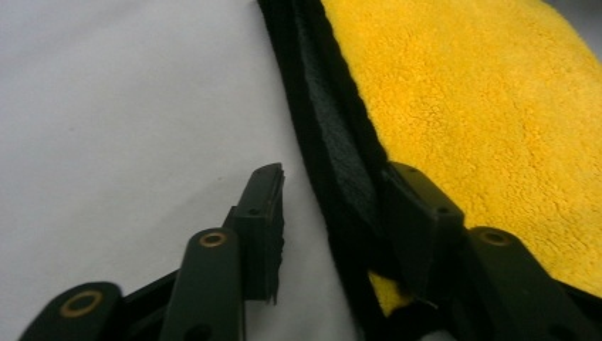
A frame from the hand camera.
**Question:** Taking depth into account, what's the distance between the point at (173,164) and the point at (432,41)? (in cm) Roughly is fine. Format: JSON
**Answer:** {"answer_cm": 13}

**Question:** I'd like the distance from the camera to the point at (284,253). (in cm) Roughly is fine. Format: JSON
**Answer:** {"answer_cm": 11}

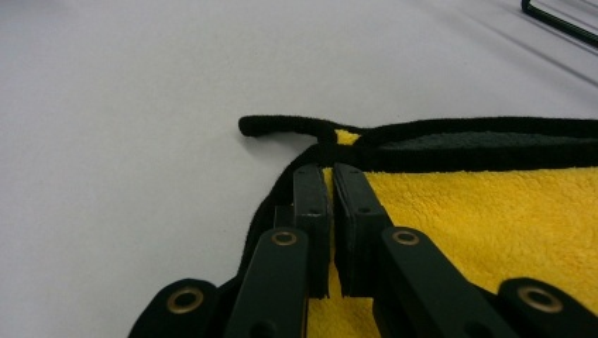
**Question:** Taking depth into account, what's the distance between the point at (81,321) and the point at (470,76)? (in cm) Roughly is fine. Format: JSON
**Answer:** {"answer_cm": 20}

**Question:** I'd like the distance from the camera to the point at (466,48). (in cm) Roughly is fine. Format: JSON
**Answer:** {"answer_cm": 16}

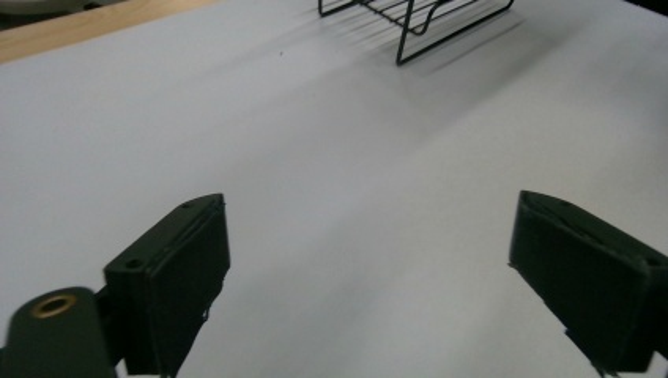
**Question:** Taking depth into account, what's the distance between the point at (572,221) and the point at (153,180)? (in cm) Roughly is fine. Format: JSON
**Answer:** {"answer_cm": 21}

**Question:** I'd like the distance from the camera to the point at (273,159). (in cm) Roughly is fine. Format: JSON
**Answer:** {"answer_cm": 22}

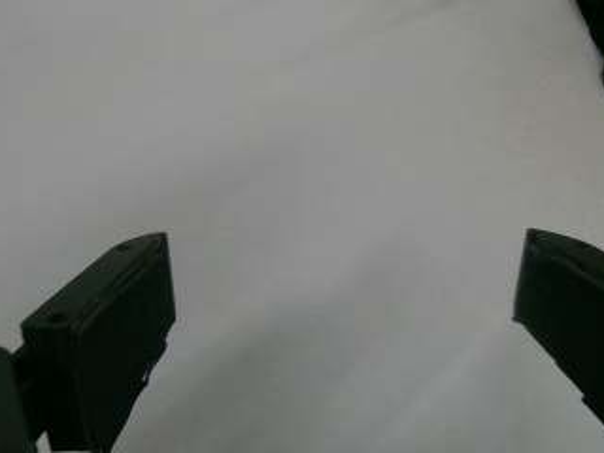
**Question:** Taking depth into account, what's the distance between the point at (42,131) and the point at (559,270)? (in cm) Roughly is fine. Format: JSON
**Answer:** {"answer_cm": 20}

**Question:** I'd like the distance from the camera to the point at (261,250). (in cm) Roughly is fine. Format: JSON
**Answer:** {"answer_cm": 15}

